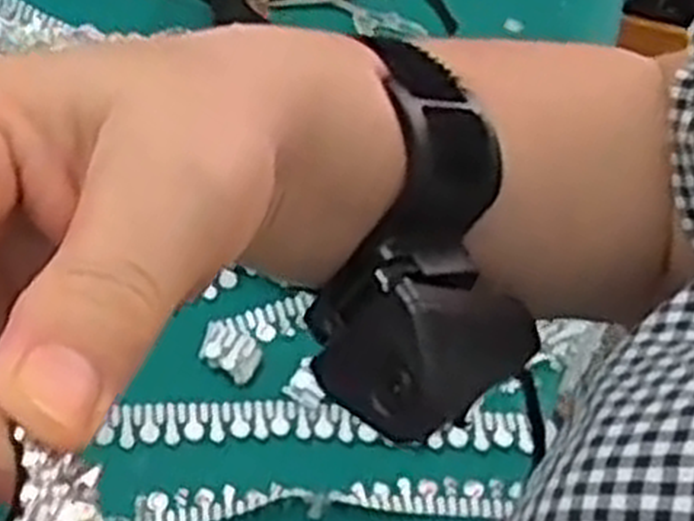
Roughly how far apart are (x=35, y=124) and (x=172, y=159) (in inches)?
0.97

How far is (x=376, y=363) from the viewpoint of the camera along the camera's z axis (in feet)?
0.831

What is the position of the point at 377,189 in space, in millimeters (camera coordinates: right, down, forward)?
(7, -17, 260)

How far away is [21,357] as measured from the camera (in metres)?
0.152

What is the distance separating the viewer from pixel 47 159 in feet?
0.583

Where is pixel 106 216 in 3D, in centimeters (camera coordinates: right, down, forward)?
(-3.9, -0.7, 17.0)

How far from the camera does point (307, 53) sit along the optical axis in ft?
0.822

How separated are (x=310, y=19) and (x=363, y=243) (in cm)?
49.3

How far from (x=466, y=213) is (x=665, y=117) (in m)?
0.084

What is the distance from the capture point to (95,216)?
6.67 inches

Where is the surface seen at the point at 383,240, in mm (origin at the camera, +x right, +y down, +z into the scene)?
(9, -5, 270)

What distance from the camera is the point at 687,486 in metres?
0.242

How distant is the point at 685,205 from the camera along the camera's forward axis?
324 mm

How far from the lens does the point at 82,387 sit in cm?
15.5

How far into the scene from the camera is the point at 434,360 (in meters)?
0.264
